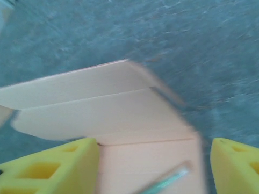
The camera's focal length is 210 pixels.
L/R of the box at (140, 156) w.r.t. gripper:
Left.
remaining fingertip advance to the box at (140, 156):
13.0 cm.
